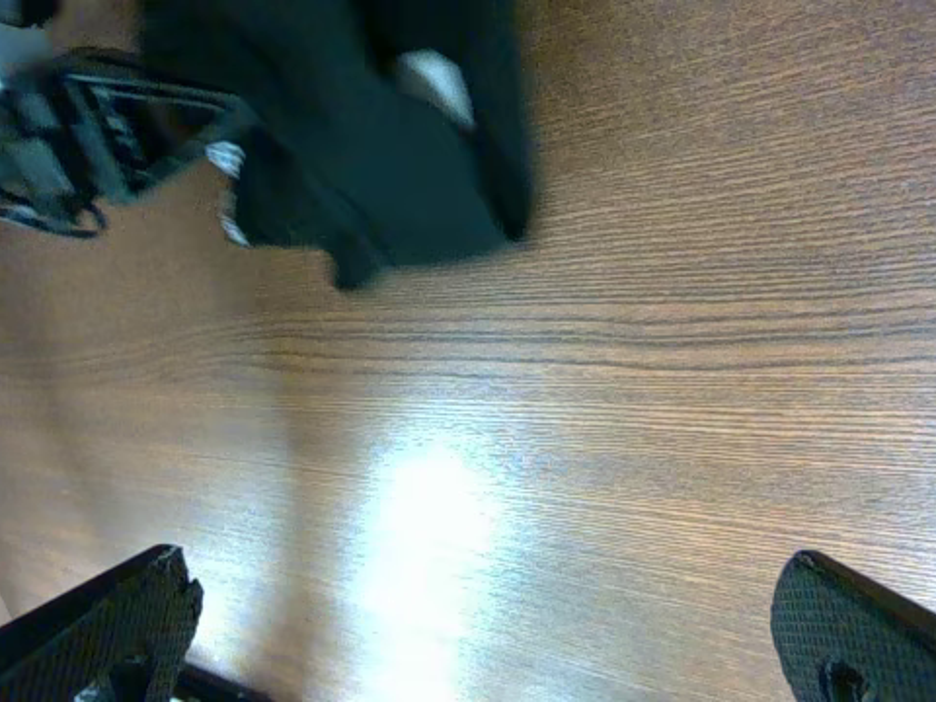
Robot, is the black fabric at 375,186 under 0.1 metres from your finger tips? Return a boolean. false
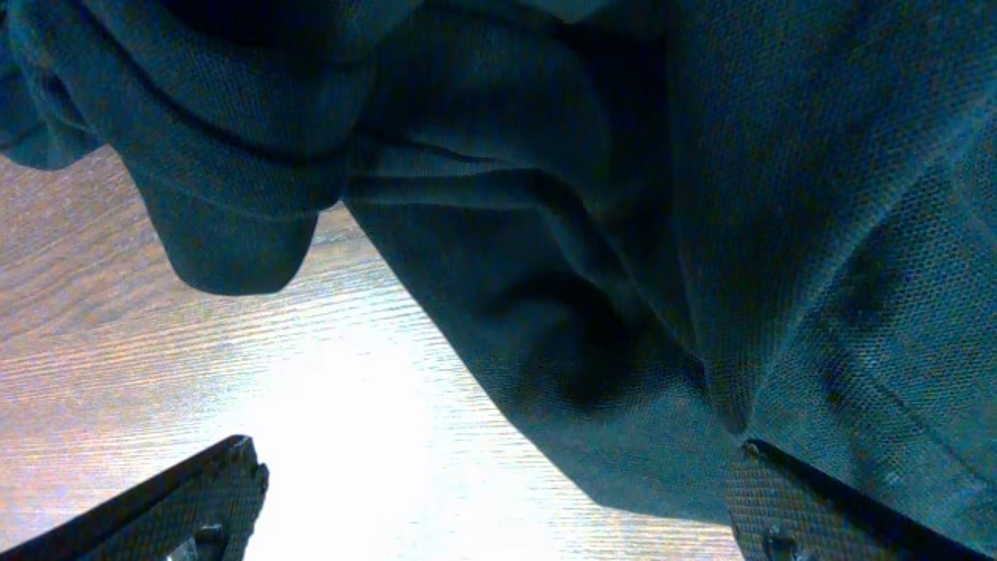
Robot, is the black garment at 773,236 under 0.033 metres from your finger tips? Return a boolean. false
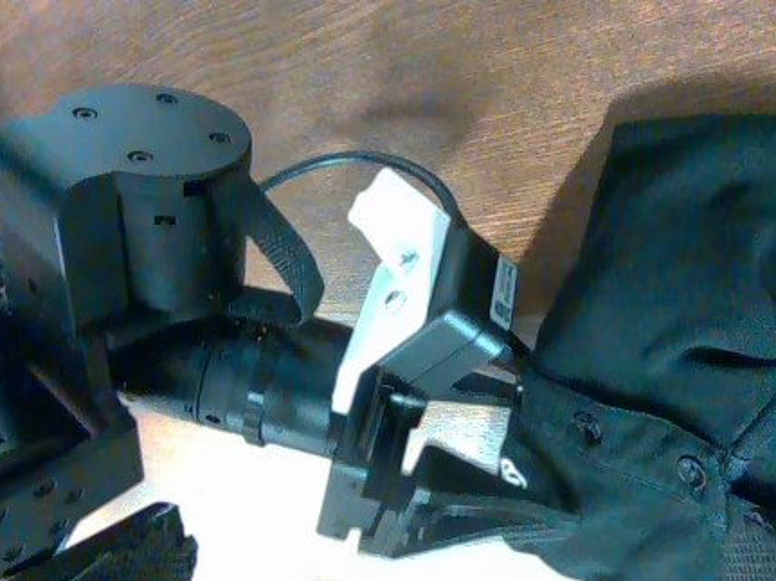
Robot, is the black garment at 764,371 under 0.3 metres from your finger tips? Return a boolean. true
